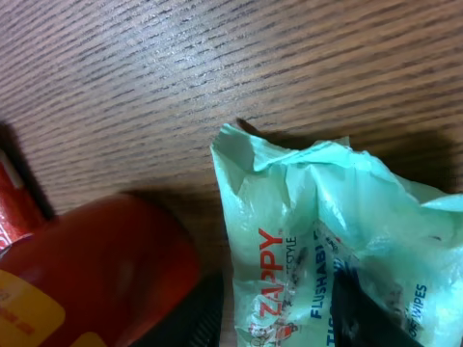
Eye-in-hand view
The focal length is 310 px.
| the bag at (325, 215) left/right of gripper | right |
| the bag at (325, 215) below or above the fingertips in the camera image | above |
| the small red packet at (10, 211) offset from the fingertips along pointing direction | 0.05 m |
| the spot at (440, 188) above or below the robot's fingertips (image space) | above |
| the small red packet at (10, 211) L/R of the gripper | left |
